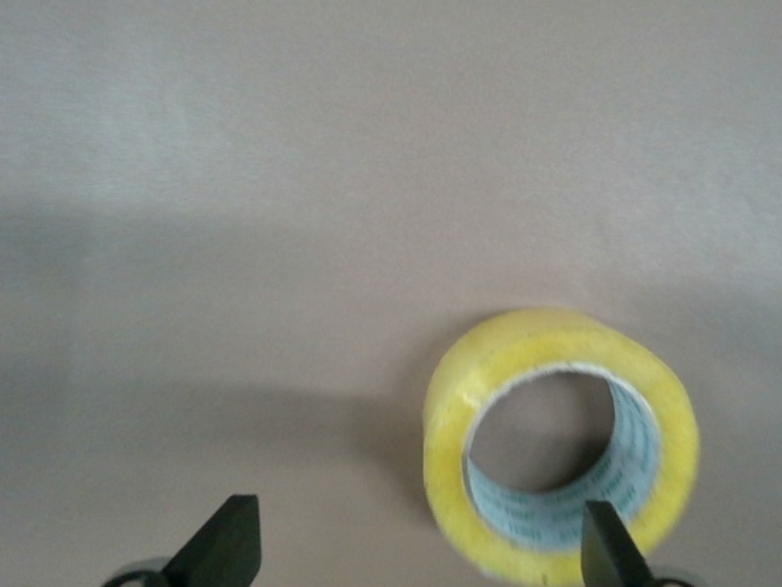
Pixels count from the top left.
Determine whether the tape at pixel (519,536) is within 0.18 m of the end-effector fingertips.
=> yes
